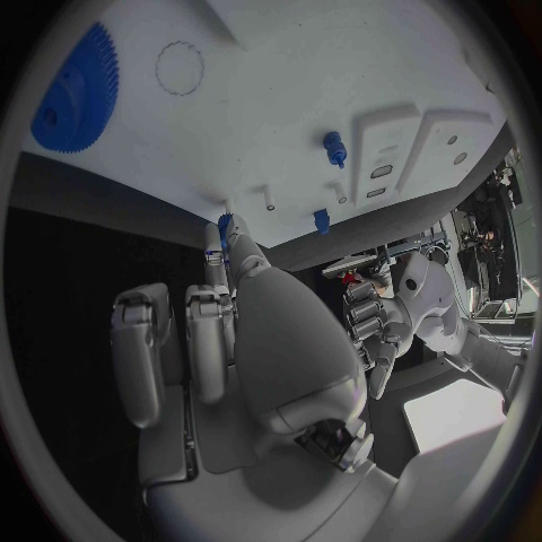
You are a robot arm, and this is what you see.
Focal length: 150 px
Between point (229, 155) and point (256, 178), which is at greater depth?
Point (256, 178).
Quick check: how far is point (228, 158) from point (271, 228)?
13.0 cm.
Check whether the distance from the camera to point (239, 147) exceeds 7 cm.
Yes.
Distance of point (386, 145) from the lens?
8.3 cm.
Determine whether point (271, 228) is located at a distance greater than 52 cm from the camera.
No.
